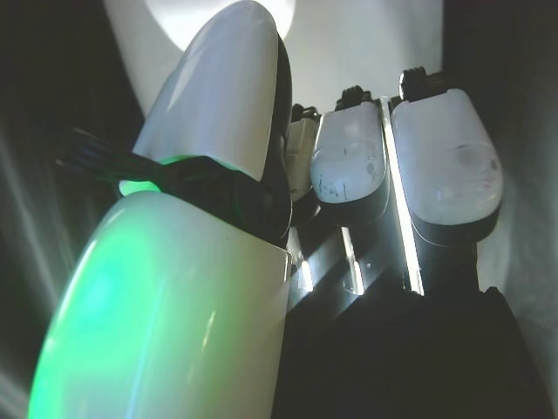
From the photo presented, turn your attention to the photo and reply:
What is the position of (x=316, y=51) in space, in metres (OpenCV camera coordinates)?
(0.038, -0.305, 0.514)

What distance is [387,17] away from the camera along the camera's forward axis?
0.471 meters

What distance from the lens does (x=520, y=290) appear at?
0.575m

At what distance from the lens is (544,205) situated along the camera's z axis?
0.483 metres

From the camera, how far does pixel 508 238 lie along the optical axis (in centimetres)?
56.7

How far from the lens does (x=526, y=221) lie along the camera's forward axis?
0.521 meters

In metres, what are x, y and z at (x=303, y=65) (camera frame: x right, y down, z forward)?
(0.014, -0.287, 0.530)

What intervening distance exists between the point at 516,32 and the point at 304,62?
0.365 metres

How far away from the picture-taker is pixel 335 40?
19.70 inches

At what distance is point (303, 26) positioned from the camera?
1.618 feet

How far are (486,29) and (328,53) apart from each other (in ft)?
0.906

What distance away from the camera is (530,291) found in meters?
0.553

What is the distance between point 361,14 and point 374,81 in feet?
0.388

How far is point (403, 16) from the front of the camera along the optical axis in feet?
1.537

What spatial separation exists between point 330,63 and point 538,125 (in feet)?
1.263

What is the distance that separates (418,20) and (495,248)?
49.9 centimetres

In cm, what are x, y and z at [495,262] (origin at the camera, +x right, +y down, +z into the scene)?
(45.7, 11.5, 61.5)
